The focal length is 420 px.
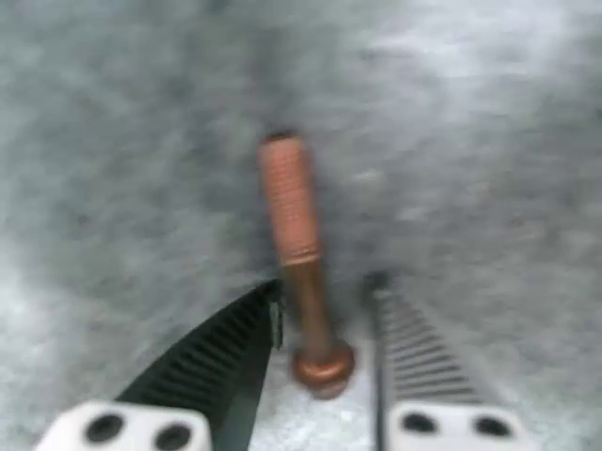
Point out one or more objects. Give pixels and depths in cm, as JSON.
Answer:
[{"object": "copper bolt", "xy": [289, 202], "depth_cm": 11.3}]

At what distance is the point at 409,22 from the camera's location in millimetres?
94

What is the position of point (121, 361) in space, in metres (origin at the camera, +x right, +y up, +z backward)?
(-0.063, -0.047, -0.150)

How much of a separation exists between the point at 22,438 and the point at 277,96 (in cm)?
17.9

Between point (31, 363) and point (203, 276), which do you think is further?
point (31, 363)

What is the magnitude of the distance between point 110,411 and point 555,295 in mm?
125

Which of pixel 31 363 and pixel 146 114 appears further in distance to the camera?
pixel 31 363

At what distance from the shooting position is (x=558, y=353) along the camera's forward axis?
0.470ft

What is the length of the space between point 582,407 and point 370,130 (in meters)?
0.136

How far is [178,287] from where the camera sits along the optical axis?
132 mm

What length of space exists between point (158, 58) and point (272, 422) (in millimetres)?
134

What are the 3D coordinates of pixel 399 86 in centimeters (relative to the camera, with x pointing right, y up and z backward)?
(2.3, 3.3, -10.0)

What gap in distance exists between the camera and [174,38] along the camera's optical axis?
9.7 centimetres

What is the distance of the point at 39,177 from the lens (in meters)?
0.114

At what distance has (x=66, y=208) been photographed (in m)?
0.118

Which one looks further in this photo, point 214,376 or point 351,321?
point 351,321

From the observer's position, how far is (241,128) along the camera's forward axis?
105 millimetres

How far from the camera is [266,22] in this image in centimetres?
9.3
